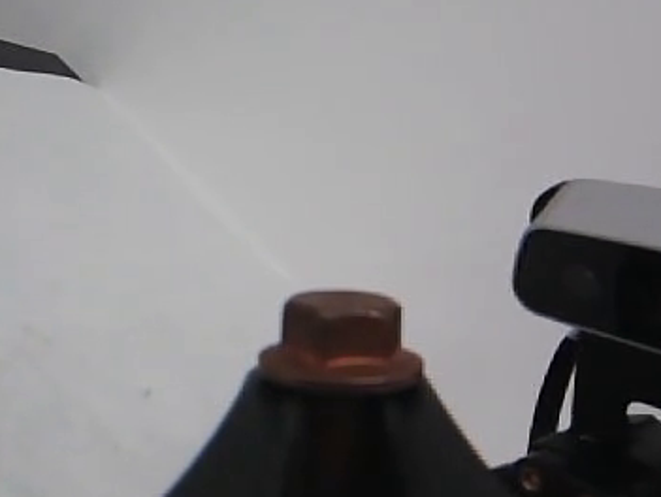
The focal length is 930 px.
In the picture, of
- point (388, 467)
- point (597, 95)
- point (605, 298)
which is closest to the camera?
point (388, 467)

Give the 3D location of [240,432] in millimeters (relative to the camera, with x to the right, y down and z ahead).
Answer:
(-9, 19, 99)

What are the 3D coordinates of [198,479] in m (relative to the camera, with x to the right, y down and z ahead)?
(-0.013, 0.022, 0.090)

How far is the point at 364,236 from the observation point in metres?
0.746

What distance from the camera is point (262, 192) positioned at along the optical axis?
0.778 m

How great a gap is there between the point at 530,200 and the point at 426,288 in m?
0.108

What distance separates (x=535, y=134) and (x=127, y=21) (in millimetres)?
373

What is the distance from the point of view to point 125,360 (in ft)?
1.753

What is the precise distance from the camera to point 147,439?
1.597ft

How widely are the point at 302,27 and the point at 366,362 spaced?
2.160 feet

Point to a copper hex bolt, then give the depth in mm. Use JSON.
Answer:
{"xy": [339, 332], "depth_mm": 108}

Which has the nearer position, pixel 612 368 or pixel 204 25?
pixel 612 368

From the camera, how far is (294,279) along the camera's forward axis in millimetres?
770

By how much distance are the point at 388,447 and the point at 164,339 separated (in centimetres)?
49.7

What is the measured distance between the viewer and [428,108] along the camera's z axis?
2.314 ft

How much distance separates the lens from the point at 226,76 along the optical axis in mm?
776

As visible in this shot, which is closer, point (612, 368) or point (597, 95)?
point (612, 368)

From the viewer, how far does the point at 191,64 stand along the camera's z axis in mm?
788
